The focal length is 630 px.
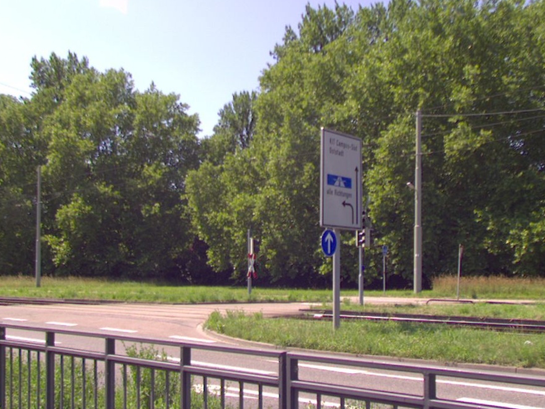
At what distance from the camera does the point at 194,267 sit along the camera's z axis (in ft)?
224

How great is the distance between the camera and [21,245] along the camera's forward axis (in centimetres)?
6404

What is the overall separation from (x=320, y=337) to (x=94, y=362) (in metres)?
4.87

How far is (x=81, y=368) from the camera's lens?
32.4ft

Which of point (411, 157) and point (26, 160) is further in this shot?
point (26, 160)

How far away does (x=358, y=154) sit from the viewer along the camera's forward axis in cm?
1475

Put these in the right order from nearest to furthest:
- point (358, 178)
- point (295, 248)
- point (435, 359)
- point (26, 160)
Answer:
point (435, 359)
point (358, 178)
point (295, 248)
point (26, 160)

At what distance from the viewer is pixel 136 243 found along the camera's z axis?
218 feet

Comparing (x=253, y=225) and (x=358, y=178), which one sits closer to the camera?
(x=358, y=178)

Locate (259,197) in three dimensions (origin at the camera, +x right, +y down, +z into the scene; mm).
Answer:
(-1036, -460, 48163)

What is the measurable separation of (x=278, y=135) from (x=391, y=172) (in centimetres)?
1058

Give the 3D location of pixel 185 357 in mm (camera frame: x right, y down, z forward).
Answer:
(-1681, 2859, 11756)

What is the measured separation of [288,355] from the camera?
12427 mm

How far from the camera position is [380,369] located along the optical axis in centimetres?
1068

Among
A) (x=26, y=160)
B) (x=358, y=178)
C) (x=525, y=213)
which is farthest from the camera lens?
(x=26, y=160)

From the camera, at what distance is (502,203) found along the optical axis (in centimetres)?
4192

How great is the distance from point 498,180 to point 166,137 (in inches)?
1511

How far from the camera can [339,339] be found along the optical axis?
505 inches

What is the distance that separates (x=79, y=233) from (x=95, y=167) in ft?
27.0

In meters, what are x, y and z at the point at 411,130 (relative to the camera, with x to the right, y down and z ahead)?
(9.75, -5.02, 45.24)

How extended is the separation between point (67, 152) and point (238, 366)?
5766 cm

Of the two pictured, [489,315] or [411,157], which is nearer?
[489,315]

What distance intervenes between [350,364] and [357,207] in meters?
4.15
